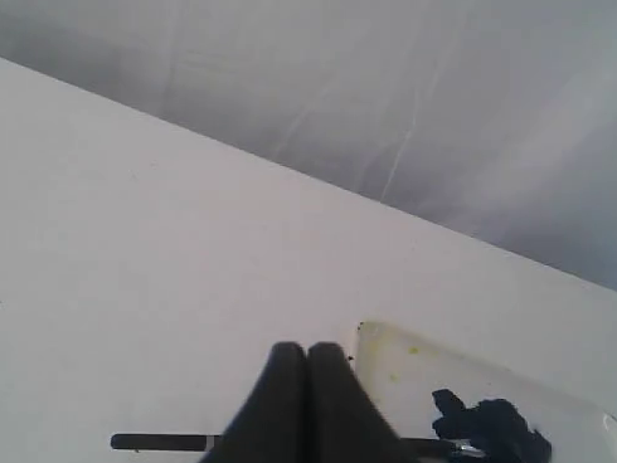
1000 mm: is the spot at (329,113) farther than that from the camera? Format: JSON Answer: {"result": false}
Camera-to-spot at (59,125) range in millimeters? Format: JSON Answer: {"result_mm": 653}
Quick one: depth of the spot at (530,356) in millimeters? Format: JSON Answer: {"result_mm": 612}
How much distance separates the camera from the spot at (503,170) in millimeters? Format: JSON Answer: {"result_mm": 789}
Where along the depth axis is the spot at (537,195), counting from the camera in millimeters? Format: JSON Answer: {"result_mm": 803}
